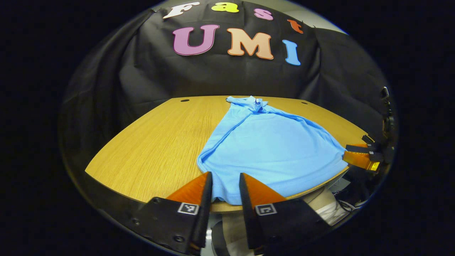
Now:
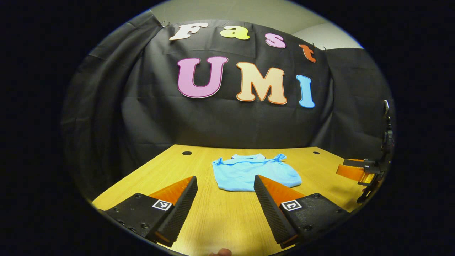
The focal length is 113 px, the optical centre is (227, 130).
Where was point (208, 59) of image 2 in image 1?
[201, 27]
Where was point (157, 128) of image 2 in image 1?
[155, 86]
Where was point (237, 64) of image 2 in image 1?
[227, 29]
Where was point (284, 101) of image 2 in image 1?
[271, 57]
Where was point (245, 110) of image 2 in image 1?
[236, 62]
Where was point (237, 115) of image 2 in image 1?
[229, 67]
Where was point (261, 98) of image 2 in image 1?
[250, 53]
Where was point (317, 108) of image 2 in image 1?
[304, 67]
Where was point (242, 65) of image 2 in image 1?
[232, 30]
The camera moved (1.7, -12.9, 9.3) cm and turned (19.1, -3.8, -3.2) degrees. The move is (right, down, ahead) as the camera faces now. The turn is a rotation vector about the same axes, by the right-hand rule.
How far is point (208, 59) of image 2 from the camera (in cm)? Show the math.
Match in image 1: (201, 27)
Lens distortion: too large to triangulate
Depth by eye ≈ 57.5 cm
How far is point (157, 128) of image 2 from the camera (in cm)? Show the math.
Match in image 1: (155, 86)
Lens distortion: too large to triangulate
Depth by eye ≈ 63.1 cm
